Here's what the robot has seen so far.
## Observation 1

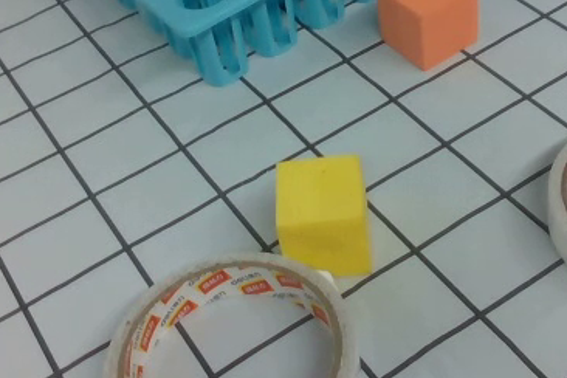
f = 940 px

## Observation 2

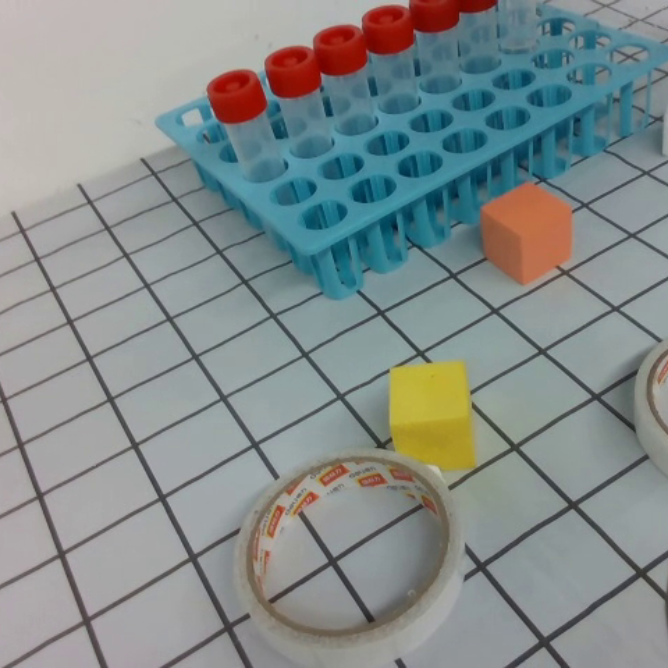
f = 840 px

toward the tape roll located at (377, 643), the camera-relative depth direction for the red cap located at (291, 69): closer
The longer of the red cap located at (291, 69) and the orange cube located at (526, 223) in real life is the orange cube.
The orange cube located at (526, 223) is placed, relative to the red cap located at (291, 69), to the right in this shot.
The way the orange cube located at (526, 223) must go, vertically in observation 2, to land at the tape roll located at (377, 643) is down.
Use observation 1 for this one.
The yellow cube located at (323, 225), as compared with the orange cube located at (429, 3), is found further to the left in the image.
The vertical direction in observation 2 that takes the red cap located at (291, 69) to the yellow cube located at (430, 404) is down.
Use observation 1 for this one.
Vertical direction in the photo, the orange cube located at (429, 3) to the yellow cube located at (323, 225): down.
